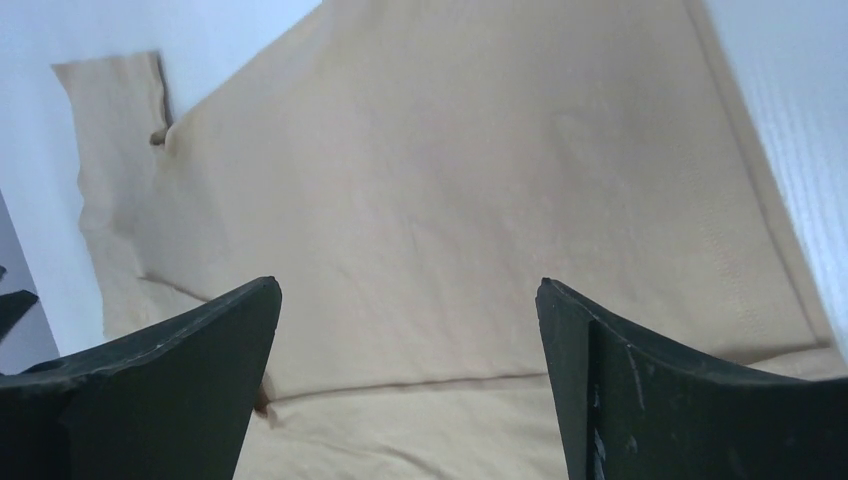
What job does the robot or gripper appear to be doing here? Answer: Probably folding or flattening a garment
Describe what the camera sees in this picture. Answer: A beige piece of fabric, which looks like a garment, is spread over a pale, whitish surface, mostly flat with a few folds and creases. Two dark gripper fingers reach in from the bottom left and bottom right. A bit of another dark object shows at the left edge, next to a grey area.
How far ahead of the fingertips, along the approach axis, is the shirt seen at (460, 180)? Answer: 11.3 cm.
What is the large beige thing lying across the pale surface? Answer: It is a piece of cloth that looks like a shirt or similar garment.
